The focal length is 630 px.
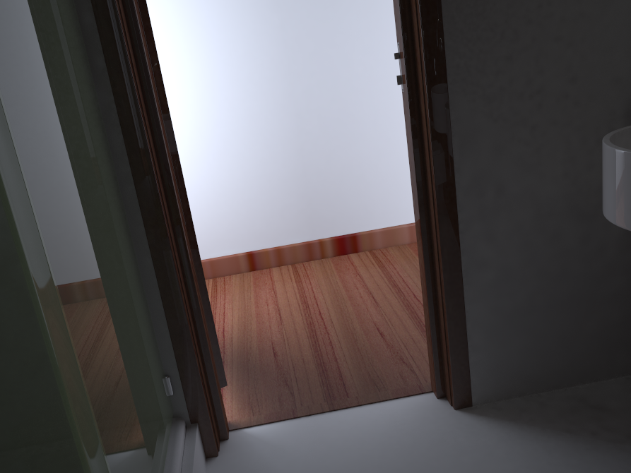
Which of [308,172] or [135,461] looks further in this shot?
[308,172]

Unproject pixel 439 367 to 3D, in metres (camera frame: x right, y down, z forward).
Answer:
(0.40, 0.42, 2.02)

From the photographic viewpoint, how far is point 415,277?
3.02m

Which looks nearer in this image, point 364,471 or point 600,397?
point 364,471

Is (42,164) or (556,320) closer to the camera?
(42,164)

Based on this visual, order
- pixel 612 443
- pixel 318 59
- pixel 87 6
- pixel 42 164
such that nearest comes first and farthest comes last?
1. pixel 42 164
2. pixel 87 6
3. pixel 612 443
4. pixel 318 59

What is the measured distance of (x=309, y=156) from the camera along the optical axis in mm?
3293

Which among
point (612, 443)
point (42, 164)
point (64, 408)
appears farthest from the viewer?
point (612, 443)

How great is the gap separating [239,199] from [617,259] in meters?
1.95

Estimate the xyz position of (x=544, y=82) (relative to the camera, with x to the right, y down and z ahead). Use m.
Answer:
(0.62, -0.42, 1.71)

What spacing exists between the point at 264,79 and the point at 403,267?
118 cm

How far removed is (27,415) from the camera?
997mm

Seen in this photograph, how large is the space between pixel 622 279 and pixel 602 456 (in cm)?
54

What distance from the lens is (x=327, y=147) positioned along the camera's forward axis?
10.8ft

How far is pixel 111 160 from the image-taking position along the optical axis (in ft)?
5.29

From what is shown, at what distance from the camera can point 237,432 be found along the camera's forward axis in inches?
79.8

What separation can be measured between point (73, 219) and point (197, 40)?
6.82 feet

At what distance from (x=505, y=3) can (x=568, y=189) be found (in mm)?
553

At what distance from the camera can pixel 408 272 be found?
3.09m

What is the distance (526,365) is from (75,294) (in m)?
1.41

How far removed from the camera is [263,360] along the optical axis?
2.45 m

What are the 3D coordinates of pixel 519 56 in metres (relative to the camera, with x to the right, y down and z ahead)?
(0.55, -0.48, 1.68)

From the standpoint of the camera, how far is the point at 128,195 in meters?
1.66
